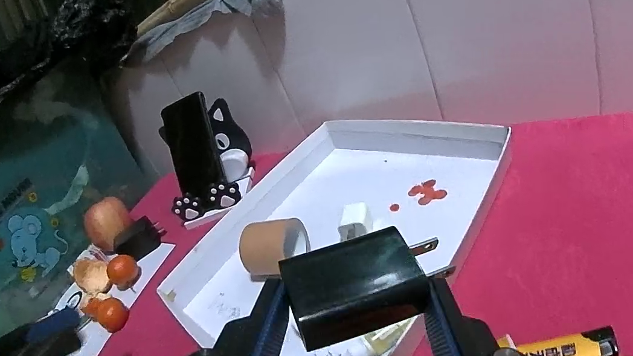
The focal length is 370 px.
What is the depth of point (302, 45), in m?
0.434
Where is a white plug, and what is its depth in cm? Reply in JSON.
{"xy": [356, 220], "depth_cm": 32.7}
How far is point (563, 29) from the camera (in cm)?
31.9
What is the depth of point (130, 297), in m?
0.402
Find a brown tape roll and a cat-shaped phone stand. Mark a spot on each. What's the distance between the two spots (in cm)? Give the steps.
Brown tape roll: pixel (272, 247), depth: about 31.5 cm
Cat-shaped phone stand: pixel (205, 159), depth: about 46.8 cm
Gap across the image: about 15.6 cm
Depth gap = 46.8 - 31.5 = 15.3 cm
Straight-line distance = sqrt(gap across the image^2 + depth gap^2) = sqrt(15.6^2 + 15.3^2) = 21.9 cm
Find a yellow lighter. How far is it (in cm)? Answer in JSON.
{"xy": [559, 353], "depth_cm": 18.3}
